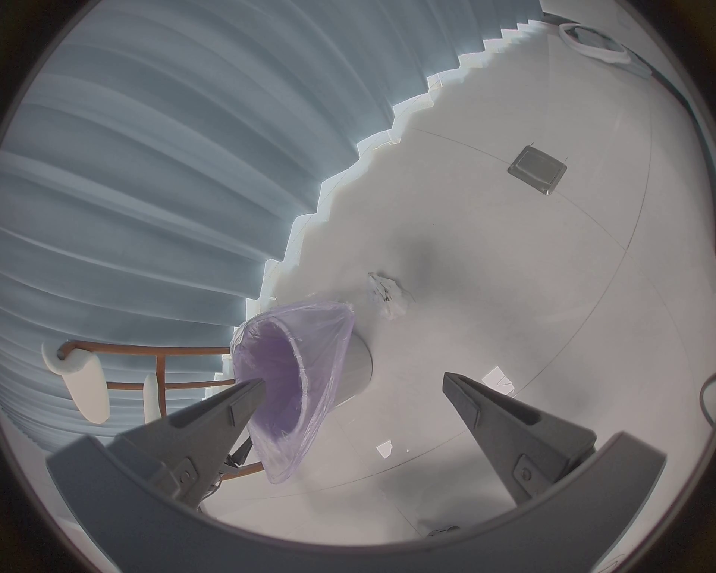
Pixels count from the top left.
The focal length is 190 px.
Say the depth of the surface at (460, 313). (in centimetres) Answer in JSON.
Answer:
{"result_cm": 36.9}
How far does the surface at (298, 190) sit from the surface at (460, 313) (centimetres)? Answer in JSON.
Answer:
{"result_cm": 58.0}
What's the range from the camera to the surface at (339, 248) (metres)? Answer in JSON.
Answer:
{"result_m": 0.593}
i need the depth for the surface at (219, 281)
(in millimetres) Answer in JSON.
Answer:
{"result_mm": 605}
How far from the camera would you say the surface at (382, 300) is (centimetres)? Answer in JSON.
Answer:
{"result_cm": 40.0}
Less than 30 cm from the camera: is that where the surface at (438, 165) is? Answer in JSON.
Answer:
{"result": false}
